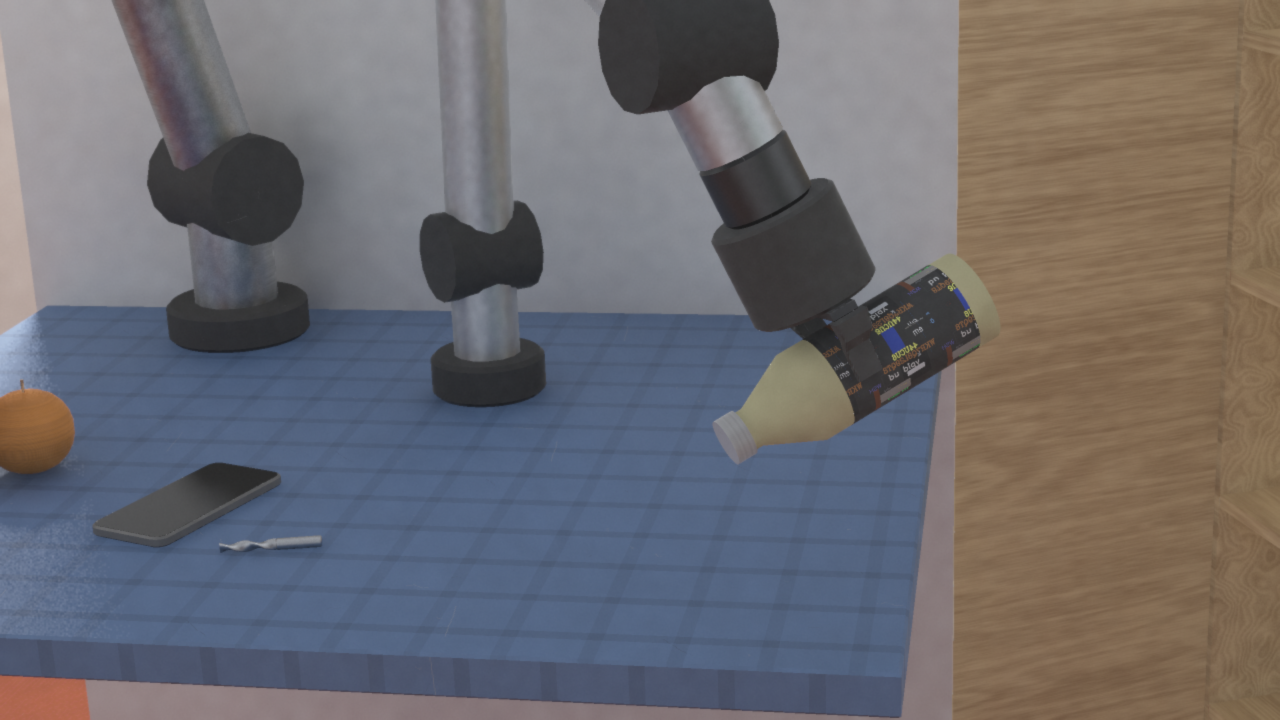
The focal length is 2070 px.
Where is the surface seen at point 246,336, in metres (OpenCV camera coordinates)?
(-0.361, -0.022, 1.900)

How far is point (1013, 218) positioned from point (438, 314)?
564 mm

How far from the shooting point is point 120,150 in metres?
2.02

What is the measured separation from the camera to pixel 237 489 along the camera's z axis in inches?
60.86

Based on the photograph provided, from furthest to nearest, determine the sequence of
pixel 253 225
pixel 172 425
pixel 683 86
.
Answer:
pixel 253 225 → pixel 172 425 → pixel 683 86

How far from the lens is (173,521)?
1.49 meters

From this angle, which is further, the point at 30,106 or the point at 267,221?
the point at 30,106

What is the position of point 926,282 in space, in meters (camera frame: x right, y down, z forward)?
(0.175, -0.047, 1.264)

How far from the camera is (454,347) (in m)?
1.75

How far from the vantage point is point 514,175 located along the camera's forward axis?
6.426ft

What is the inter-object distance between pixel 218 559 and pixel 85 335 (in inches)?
23.99

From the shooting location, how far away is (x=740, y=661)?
1.26m

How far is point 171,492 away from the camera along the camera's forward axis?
154.5 centimetres

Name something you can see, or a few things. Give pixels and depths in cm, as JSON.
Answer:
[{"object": "bottle", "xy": [902, 343], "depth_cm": 124.8}]

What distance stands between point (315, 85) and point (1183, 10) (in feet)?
2.75

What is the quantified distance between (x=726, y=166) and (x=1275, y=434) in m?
1.16

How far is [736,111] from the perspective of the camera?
1204mm
